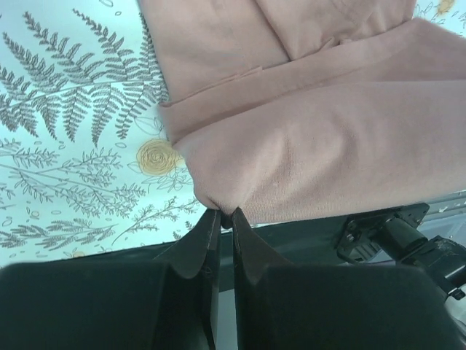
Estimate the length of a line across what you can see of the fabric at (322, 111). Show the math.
Real size ≈ 22.0 cm
Edges: (160, 111), (461, 111)
Apparent size = 461 − 160 = 301 px
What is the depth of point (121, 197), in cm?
28.0
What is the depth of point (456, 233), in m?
0.653
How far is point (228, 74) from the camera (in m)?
0.242
